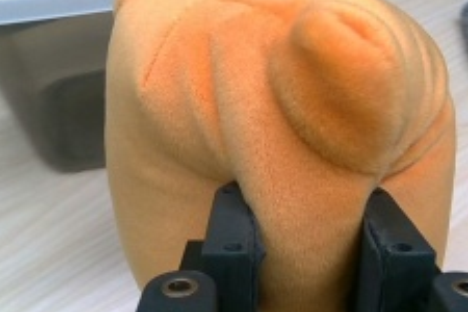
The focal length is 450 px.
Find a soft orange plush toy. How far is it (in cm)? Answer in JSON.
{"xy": [277, 75], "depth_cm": 8.2}
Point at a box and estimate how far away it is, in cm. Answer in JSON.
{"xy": [13, 1], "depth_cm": 21.0}
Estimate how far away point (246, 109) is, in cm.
8.5
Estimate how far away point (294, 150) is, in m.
0.085
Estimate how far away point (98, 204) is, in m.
0.297
